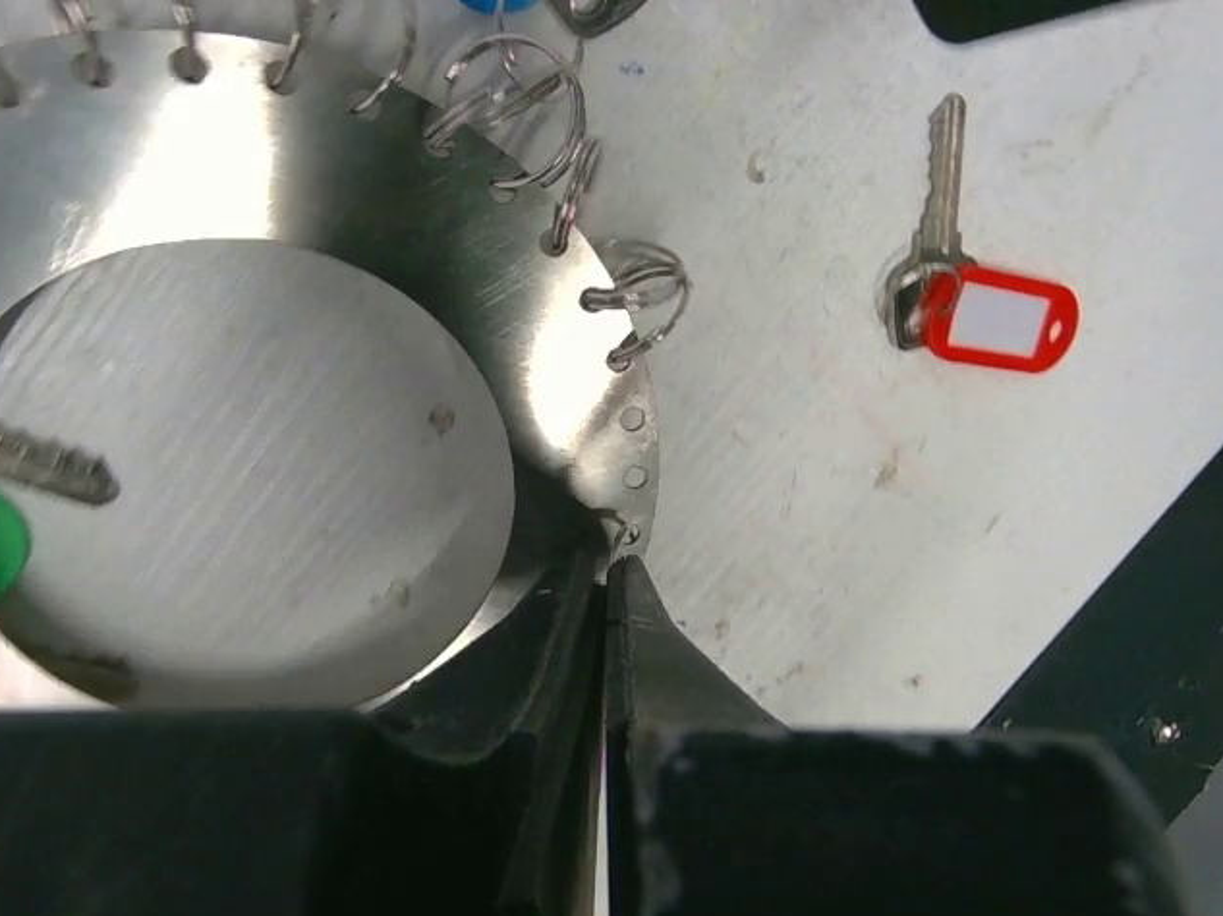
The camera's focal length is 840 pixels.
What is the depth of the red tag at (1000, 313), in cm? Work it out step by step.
Actual size ≈ 2.1 cm
Endpoints: (993, 365), (1007, 273)
Apparent size = √((1007 - 993)² + (365 - 273)²) = 93 px
Distance from the camera = focal length × actual size / apparent size = 840 × 2.1 / 93 = 19.0 cm
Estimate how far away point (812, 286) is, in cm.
17.6
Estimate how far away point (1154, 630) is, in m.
0.271
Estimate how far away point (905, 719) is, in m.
0.243
